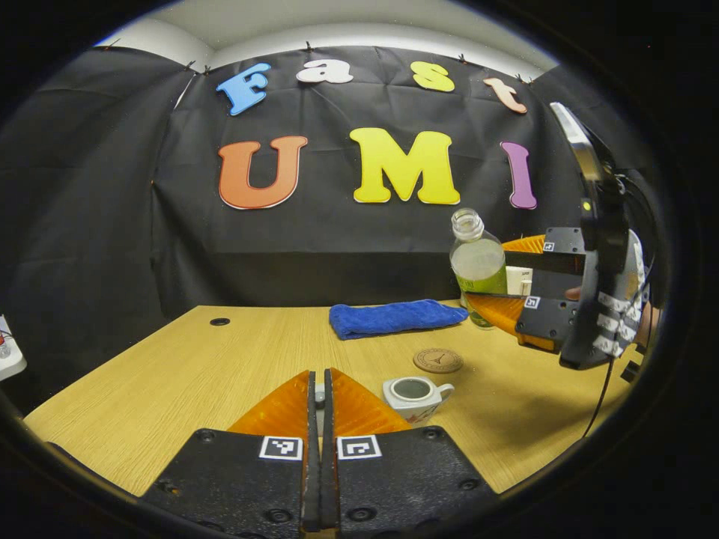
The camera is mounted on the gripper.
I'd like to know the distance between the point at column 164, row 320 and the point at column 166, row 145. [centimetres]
75.0
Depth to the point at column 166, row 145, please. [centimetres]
54.7
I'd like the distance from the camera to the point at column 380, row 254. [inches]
27.8
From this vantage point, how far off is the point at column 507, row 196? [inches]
28.4
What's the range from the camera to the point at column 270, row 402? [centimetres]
9.4
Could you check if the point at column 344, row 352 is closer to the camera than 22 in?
yes
